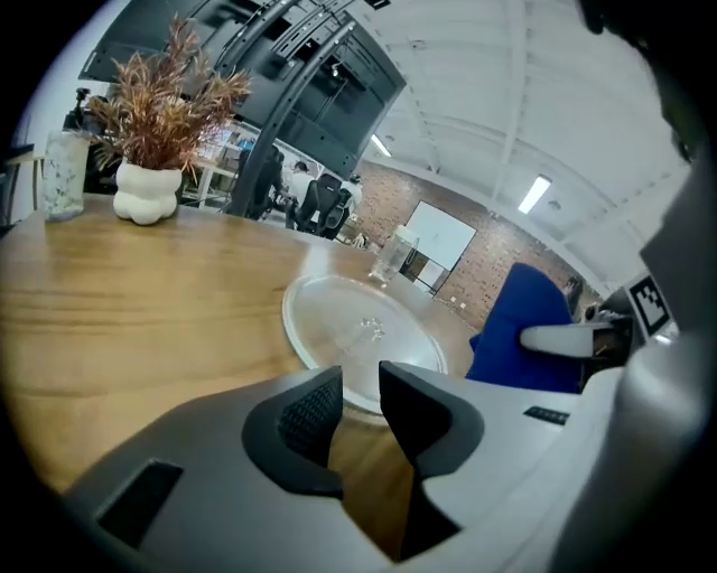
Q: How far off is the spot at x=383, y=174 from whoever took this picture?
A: 386.5 cm
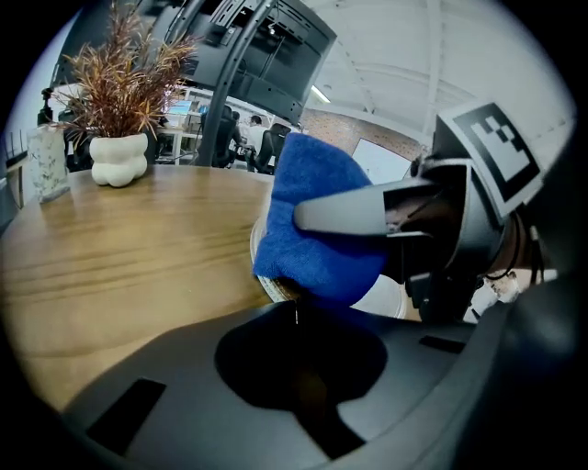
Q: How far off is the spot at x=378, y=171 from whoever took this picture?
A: 245.8 cm
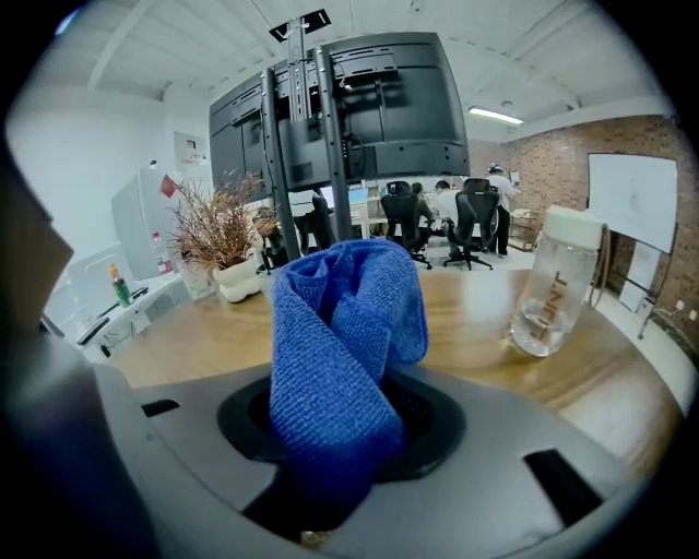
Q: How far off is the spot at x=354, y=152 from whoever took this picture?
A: 48.1 cm
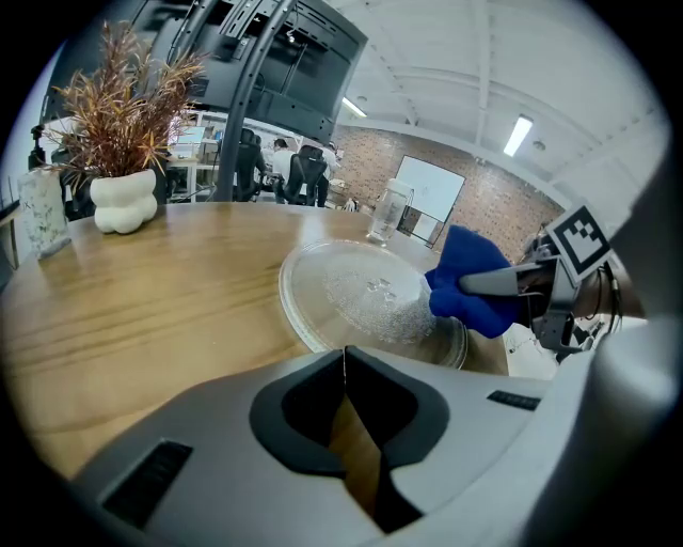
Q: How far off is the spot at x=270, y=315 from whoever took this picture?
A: 12.3 cm
